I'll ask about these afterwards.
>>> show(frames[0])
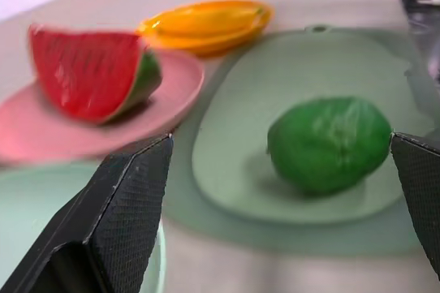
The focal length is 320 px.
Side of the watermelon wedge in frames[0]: left.
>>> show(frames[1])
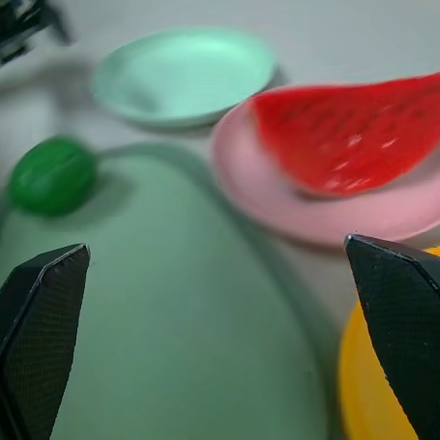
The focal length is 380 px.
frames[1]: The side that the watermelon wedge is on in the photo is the right.
